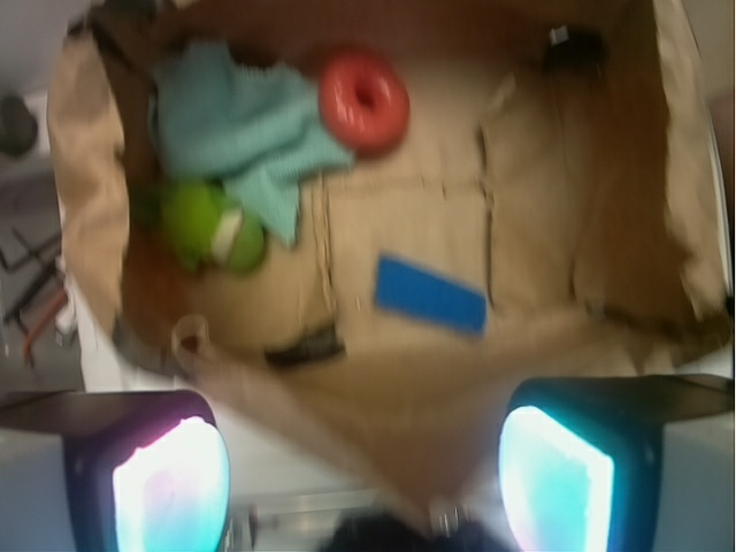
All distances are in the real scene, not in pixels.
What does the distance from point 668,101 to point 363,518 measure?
270mm

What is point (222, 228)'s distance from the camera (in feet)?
0.735

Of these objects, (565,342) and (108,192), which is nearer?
(108,192)

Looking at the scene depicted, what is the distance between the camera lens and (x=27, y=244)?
0.250 metres

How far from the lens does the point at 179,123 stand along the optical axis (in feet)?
0.682

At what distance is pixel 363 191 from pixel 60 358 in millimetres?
231

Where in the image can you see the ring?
(363,100)

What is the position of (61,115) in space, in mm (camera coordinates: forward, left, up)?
(133, 108, 62)

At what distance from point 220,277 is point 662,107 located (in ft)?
0.859

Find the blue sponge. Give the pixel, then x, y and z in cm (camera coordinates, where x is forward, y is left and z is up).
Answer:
[430, 296], at (23.5, -5.0, -0.9)

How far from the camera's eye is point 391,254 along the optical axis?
255 millimetres

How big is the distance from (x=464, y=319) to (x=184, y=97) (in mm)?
207

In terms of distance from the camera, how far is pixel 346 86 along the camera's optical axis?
217 millimetres

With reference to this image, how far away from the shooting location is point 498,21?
215 mm

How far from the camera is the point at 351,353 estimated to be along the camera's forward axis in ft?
0.829

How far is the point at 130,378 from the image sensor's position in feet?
0.772

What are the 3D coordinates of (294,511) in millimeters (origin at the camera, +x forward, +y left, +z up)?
(225, 33, -140)

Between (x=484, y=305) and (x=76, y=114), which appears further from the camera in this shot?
(x=484, y=305)
